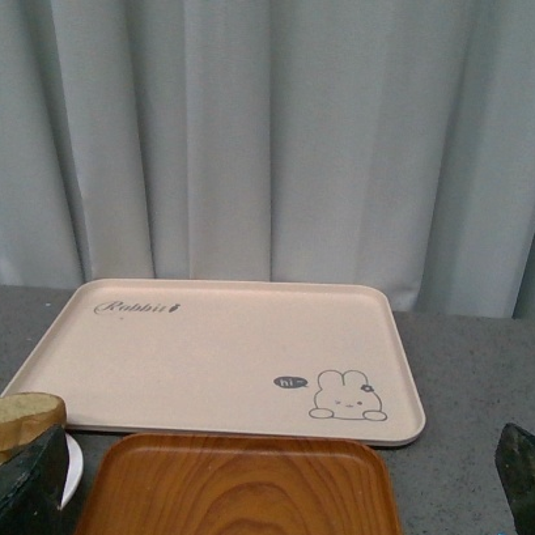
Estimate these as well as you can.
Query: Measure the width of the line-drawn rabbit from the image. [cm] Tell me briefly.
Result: The span of the line-drawn rabbit from edge to edge is 5.8 cm.
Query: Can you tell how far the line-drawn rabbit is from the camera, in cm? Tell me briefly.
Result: From the viewpoint of this photo, the line-drawn rabbit is 48.5 cm away.
